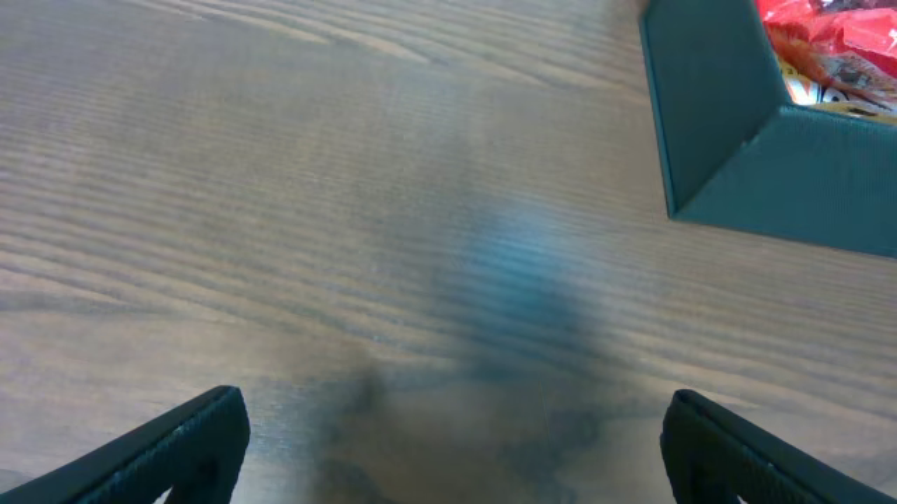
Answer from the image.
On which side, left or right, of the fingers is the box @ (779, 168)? Right
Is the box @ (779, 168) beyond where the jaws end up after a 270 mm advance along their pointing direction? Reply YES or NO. NO
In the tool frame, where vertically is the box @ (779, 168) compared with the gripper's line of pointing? 19 mm up
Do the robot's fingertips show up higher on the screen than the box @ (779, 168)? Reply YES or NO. NO
